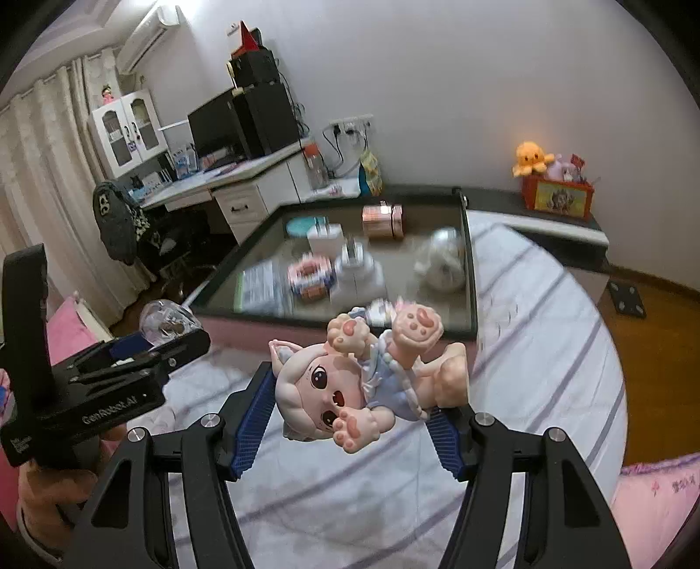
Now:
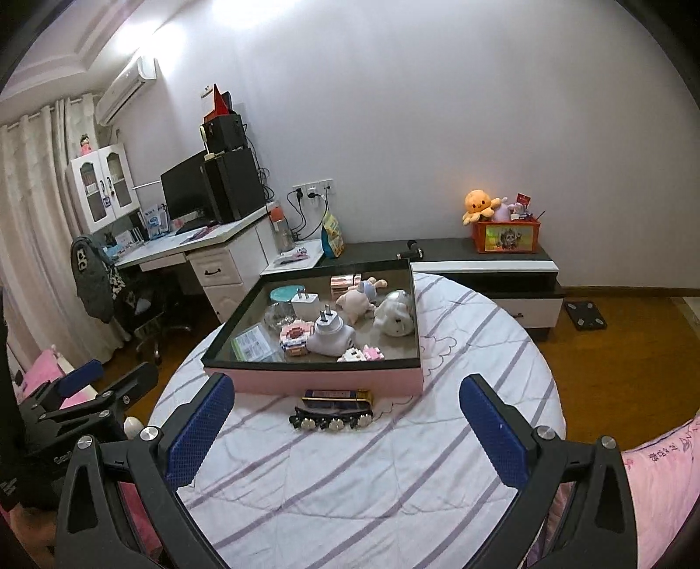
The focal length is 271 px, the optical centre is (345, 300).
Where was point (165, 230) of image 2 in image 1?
[194, 170]
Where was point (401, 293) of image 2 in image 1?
[452, 233]
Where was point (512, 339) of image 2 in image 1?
[584, 317]
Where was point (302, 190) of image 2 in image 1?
[339, 126]
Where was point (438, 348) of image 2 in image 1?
[495, 314]
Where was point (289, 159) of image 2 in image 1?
[326, 94]
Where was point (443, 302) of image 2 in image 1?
[501, 254]
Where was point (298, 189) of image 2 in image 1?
[335, 125]
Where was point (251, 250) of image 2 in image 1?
[282, 186]
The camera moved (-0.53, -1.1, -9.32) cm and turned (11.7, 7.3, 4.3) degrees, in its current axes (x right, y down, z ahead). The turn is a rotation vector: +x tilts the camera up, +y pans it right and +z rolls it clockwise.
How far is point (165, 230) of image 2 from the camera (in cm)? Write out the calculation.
Same point in image 1: (194, 170)
Lens distortion: too large to triangulate
Estimated depth ≈ 182.6 cm
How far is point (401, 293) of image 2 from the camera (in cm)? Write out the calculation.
Same point in image 1: (452, 233)
Lens distortion: too large to triangulate
Estimated depth ≈ 37.6 cm
